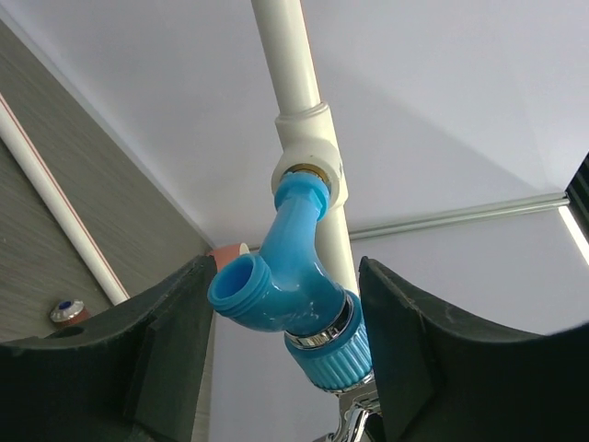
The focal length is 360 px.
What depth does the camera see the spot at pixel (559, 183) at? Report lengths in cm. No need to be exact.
Its depth is about 88 centimeters.
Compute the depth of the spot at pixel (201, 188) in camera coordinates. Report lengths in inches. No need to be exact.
Depth: 33 inches.
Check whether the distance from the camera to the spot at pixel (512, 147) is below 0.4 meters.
No
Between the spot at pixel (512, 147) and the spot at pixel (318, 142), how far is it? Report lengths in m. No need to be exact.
It's about 0.73 meters.
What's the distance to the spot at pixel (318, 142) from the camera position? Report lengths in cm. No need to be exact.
It's roughly 20 centimeters from the lens.
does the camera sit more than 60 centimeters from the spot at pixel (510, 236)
Yes
